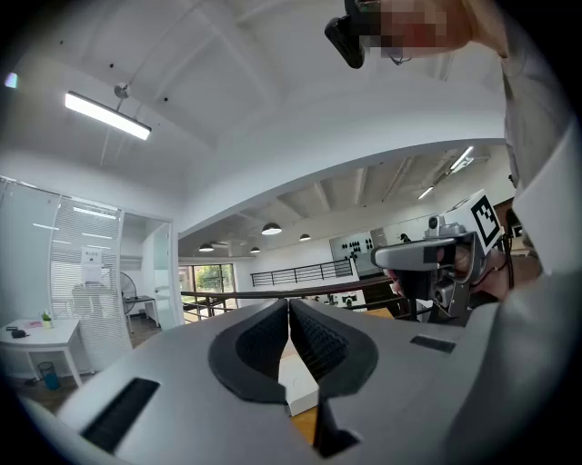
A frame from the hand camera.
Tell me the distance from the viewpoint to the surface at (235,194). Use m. 1.77 meters.
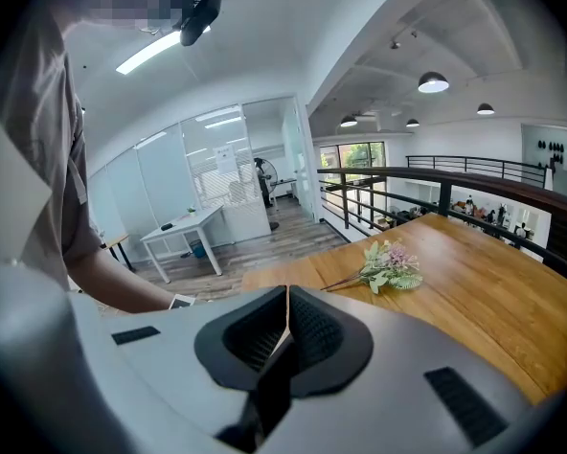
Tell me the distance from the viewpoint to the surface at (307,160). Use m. 2.21 meters.
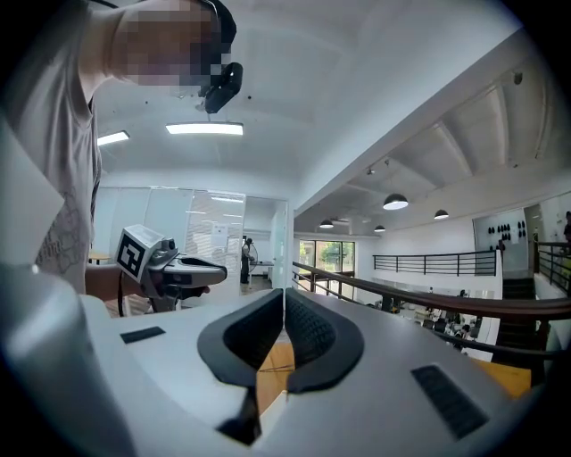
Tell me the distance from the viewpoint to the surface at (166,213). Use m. 2.15 meters.
